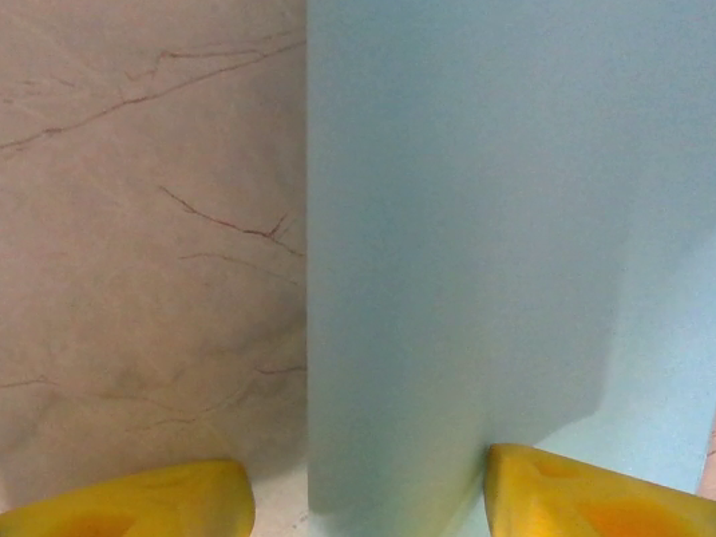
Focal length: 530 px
In this image, the depth of the point at [185, 131] is roughly 6.9 cm.
The point at [158, 90] has a depth from the camera of 6.7 cm.
The point at [27, 434] lies at roughly 7.7 cm from the camera.
From the viewpoint of this photo, the point at [84, 95] is 6.5 cm away.
The vector from the point at [185, 131] to the point at [530, 146] has a length of 5.1 cm.
